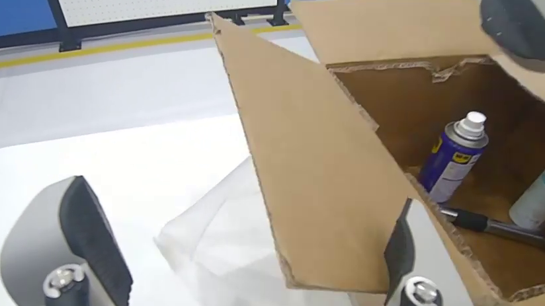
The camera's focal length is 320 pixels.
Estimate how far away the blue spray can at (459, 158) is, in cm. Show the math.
Actual size: about 4.3 cm
Opposite edges: (437, 142), (472, 167)
Apparent size = sqrt((472 - 437)^2 + (167 - 142)^2) = 43 px
Depth = focal length * actual size / apparent size = 320 * 4.3 / 43 = 32.0 cm
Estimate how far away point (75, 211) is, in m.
0.089
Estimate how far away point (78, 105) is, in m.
1.624
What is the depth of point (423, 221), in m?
0.111
